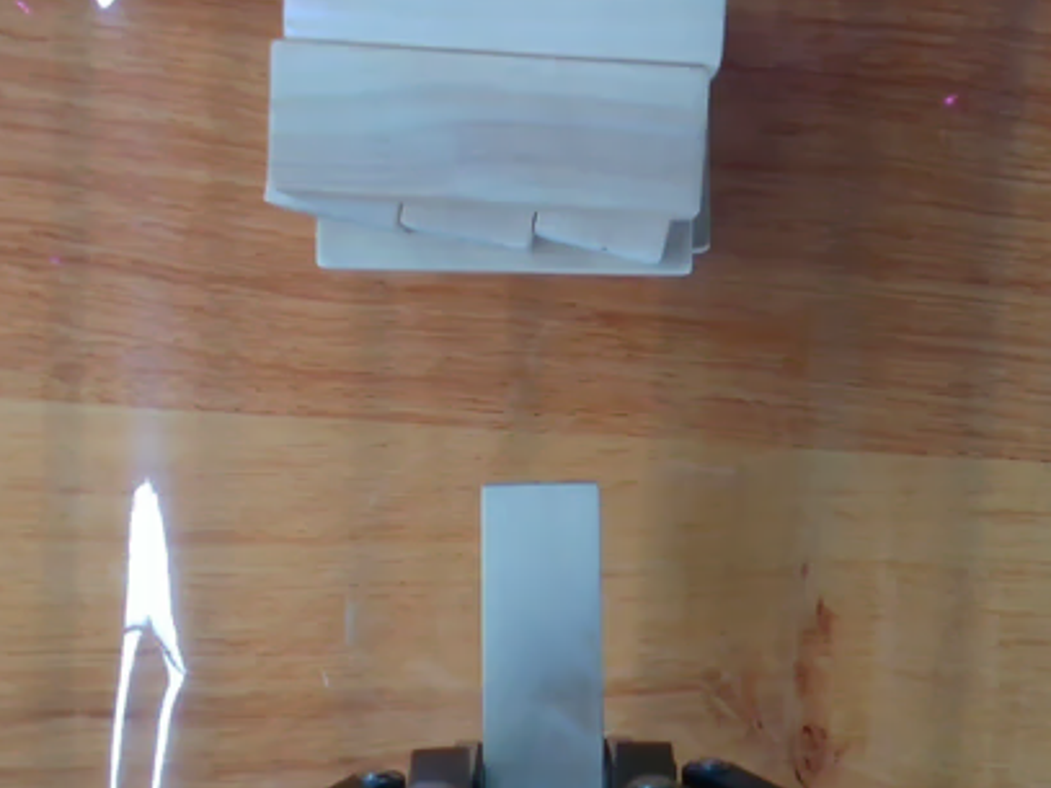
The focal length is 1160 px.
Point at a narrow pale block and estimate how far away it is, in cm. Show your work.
Location: (409, 125)
Edge pixels: (273, 116), (703, 144)
Size in pixels = √((703 - 273)² + (144 - 116)²) = 431 px
Real size ≈ 7.5 cm
Depth = focal length · real size / size in pixels = 1160 · 7.5 / 431 = 20.2 cm
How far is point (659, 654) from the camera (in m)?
0.312
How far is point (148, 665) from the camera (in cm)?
31.2
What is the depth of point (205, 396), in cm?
30.5
